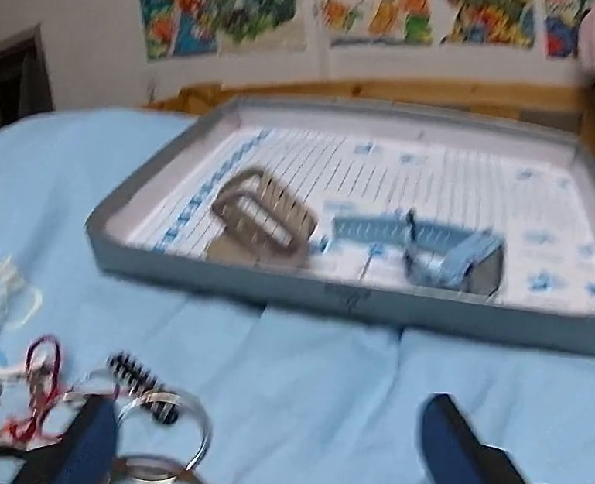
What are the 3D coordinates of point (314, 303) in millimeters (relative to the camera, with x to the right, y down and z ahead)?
(9, 31, 245)

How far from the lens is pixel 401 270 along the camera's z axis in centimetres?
27.7

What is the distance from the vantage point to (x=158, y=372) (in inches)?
8.90

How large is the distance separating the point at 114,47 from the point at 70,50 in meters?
0.21

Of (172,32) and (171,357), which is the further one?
(172,32)

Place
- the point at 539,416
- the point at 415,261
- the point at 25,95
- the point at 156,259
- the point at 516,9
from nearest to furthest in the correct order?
the point at 539,416
the point at 415,261
the point at 156,259
the point at 516,9
the point at 25,95

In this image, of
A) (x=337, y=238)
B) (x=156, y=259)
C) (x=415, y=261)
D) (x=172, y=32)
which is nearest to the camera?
(x=415, y=261)

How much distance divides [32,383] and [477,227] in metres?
0.29

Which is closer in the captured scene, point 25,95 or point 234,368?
point 234,368

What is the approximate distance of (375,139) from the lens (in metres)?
0.43

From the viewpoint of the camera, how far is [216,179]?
38.7 cm

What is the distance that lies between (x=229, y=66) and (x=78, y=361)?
44.95 inches

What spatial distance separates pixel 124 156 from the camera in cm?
40.3

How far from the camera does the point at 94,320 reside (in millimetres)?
265

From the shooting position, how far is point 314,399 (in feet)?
0.66

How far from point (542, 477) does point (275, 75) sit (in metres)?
1.19

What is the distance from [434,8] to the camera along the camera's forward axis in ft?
3.27

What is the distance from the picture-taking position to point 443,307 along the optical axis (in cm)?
21.8

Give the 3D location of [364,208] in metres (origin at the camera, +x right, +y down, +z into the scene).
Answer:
(0.047, -0.024, 0.337)

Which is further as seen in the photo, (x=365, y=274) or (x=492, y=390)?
(x=365, y=274)

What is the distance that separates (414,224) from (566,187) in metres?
0.18

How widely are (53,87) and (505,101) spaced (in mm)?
1439

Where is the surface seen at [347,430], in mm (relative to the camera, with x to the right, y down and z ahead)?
(21, 76, 182)
